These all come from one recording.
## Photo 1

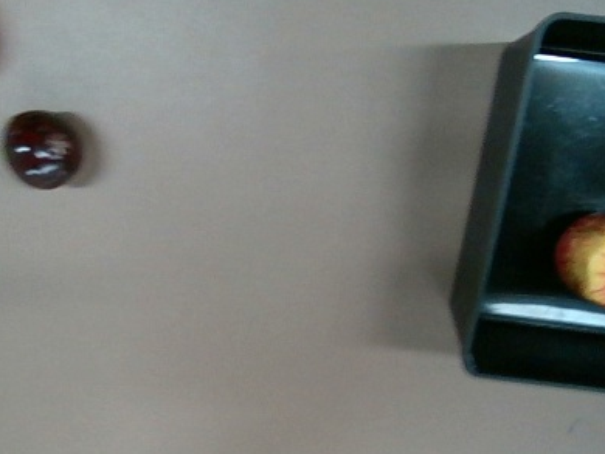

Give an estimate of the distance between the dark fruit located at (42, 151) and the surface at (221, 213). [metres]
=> 0.147
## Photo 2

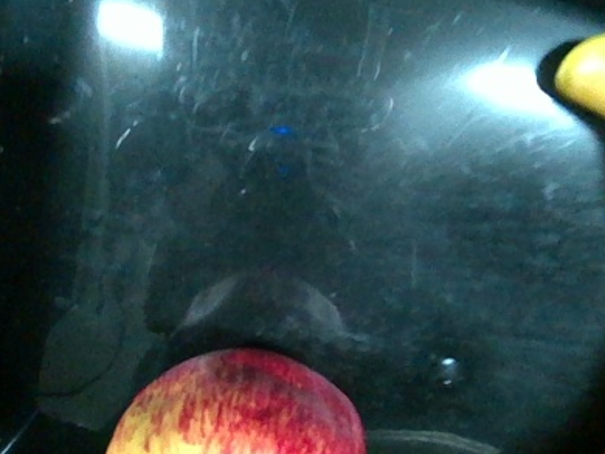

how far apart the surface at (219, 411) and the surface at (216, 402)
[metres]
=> 0.003
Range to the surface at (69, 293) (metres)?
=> 0.176
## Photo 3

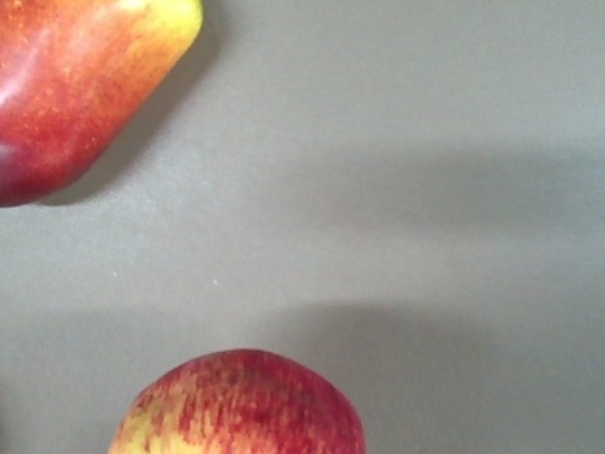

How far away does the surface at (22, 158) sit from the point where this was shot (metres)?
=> 0.203
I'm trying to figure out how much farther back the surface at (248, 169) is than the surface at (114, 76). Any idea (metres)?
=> 0.044
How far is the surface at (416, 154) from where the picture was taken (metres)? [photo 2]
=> 0.167
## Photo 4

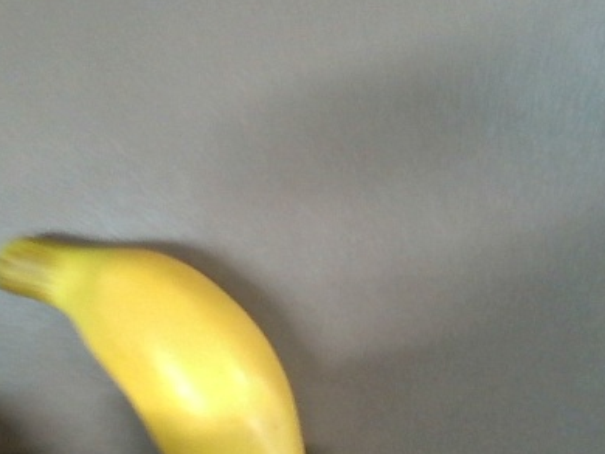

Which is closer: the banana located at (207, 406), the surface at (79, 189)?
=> banana located at (207, 406)
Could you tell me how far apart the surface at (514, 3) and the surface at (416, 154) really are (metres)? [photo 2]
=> 0.043
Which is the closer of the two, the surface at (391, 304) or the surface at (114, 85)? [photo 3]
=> surface at (114, 85)
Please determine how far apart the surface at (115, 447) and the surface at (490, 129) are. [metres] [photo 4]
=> 0.149
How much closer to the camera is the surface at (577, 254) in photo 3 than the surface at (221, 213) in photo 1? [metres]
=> 0.264
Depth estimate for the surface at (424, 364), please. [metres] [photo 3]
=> 0.249
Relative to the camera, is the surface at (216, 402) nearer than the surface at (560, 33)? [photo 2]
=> Yes.
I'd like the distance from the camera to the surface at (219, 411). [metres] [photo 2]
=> 0.130
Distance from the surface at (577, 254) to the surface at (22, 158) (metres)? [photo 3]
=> 0.213
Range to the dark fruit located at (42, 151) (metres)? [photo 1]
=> 0.453
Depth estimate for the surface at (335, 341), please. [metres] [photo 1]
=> 0.533
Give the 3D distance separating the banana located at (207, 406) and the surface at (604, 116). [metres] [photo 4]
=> 0.136
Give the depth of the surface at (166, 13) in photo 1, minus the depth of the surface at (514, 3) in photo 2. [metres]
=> 0.318
